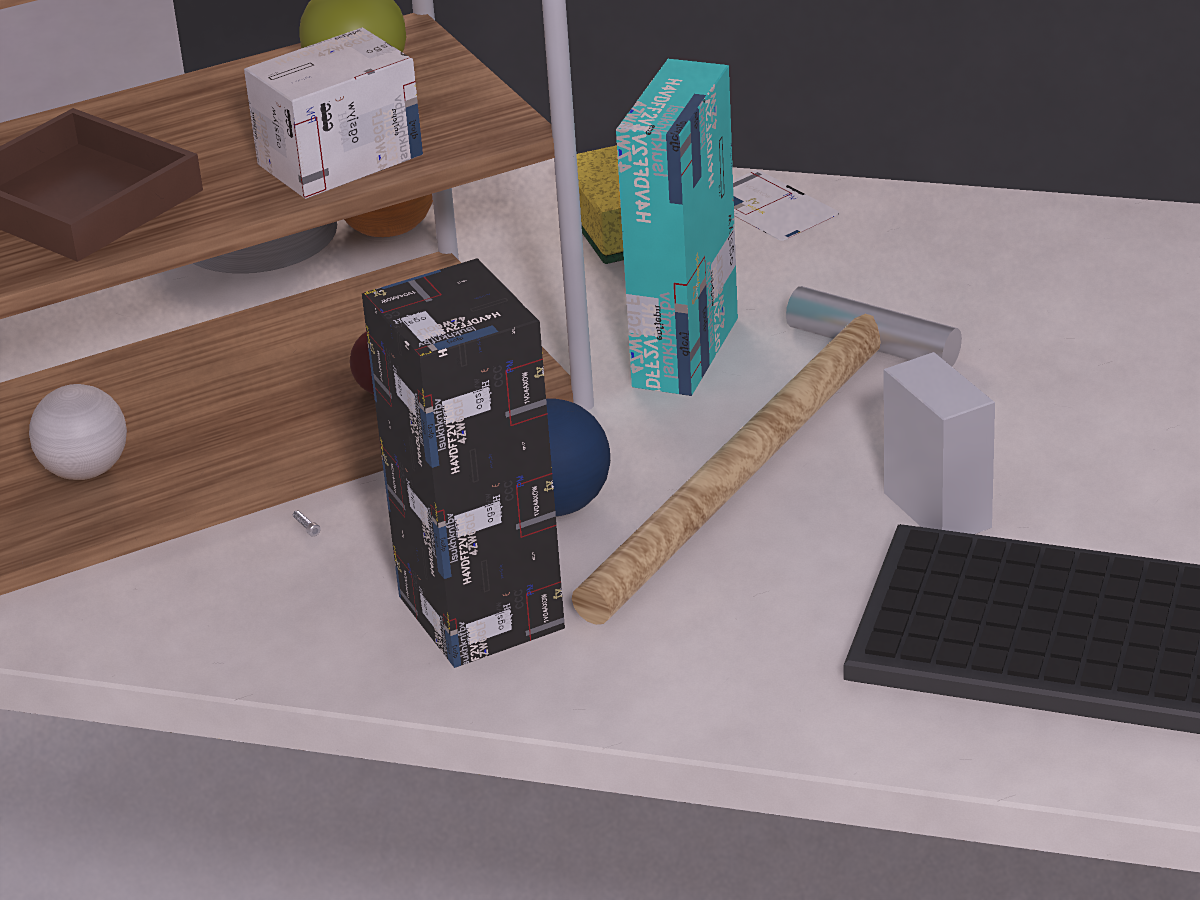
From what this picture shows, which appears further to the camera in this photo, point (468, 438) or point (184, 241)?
point (184, 241)

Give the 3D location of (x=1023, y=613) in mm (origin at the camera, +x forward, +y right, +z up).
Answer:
(1505, 227, -88)

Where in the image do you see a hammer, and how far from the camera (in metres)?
(763,434), 1.645 metres

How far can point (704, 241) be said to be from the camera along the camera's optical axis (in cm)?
170.2

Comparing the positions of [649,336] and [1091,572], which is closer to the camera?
[1091,572]

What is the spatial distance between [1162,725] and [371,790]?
44.64 inches

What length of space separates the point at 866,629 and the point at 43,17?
2.573 m

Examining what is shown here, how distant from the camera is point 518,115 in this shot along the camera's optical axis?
164.4cm

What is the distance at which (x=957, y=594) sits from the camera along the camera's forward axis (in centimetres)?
152.2

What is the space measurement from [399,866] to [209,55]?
0.695 metres

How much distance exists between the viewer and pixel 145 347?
178.7cm

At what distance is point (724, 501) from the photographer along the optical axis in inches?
63.55

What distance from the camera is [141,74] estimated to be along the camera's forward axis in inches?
143.67

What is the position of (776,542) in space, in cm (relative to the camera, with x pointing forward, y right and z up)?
(159.5, 10.0, -5.3)

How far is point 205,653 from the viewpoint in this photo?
1.541 meters

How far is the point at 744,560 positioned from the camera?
1.582m

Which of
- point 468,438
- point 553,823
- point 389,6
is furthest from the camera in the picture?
point 553,823

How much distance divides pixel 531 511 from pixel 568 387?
0.243 m

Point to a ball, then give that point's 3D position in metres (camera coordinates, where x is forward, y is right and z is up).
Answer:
(77, 432), at (1.629, -0.304, 0.010)
